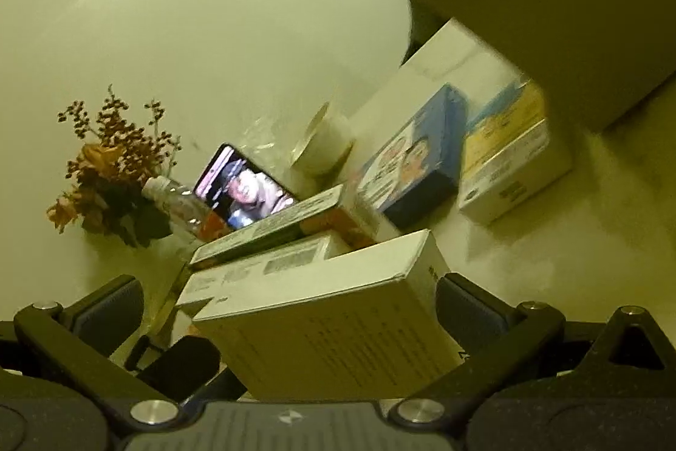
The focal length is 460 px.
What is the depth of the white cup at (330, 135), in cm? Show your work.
Physical size ≈ 10.1 cm
Edges: (306, 174), (343, 115)
Size in pixels = √((343 - 306)² + (174 - 115)²) = 70 px
Depth = focal length · physical size / size in pixels = 460 · 10.1 / 70 = 66.4 cm
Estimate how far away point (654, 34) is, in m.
0.13
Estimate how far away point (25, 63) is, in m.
0.83
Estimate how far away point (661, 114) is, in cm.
14.7
